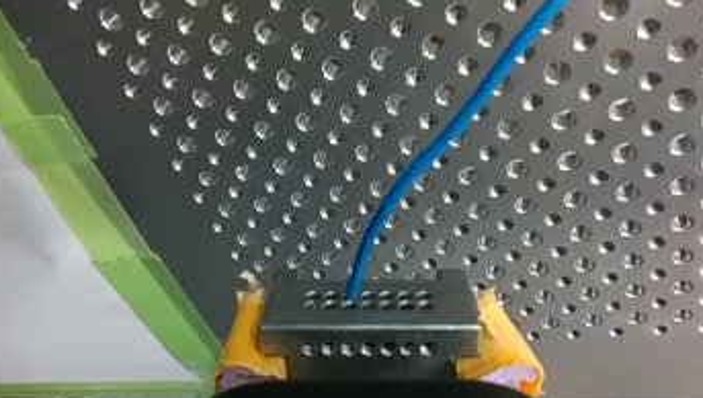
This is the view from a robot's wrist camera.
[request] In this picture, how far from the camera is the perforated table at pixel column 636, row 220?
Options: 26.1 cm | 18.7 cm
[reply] 26.1 cm
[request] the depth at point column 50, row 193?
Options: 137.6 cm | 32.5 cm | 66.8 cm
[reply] 32.5 cm
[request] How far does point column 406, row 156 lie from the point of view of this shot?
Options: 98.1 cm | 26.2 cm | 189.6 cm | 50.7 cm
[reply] 26.2 cm
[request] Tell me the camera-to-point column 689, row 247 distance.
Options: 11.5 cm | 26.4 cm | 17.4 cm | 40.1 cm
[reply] 26.4 cm
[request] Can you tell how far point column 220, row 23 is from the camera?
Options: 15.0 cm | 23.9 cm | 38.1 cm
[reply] 23.9 cm
